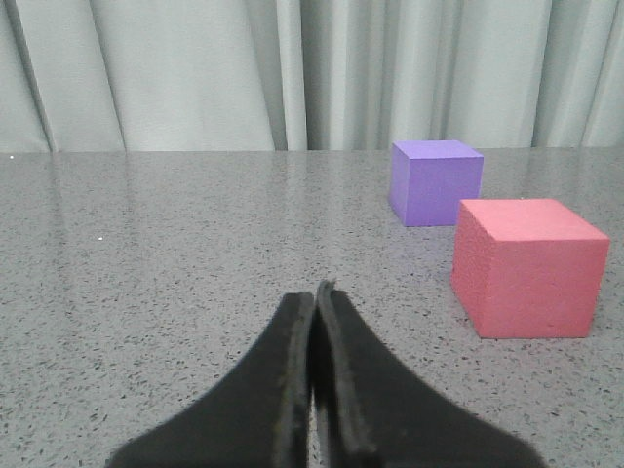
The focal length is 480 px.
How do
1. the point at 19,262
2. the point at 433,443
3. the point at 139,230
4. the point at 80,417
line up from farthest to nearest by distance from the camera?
the point at 139,230
the point at 19,262
the point at 80,417
the point at 433,443

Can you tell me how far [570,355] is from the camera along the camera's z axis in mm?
247

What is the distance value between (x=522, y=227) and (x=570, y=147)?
473mm

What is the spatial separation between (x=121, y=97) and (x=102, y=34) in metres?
0.077

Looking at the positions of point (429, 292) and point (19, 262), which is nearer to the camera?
point (429, 292)

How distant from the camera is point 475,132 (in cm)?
66.4

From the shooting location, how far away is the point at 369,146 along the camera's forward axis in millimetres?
691

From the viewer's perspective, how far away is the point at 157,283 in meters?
0.319

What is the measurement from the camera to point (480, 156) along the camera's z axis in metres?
0.385

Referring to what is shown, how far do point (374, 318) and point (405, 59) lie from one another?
43.8 cm

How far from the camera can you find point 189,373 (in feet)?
0.774

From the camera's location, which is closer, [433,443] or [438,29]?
[433,443]

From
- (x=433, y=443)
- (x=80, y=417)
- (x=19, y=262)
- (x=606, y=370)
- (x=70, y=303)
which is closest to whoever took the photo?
(x=433, y=443)

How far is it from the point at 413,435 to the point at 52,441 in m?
0.195

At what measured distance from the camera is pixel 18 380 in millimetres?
232

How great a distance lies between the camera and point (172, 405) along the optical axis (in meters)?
0.217

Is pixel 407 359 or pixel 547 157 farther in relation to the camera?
pixel 547 157

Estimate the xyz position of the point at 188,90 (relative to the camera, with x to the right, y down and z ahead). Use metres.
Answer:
(-0.159, -0.157, 0.617)

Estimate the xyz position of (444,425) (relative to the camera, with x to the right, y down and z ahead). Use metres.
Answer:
(0.017, 0.028, 0.064)

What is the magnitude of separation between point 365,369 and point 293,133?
58.3 cm

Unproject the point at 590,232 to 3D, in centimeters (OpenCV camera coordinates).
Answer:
(14.2, 1.0, 24.6)

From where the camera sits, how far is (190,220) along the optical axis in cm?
41.9

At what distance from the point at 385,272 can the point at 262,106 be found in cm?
37.0
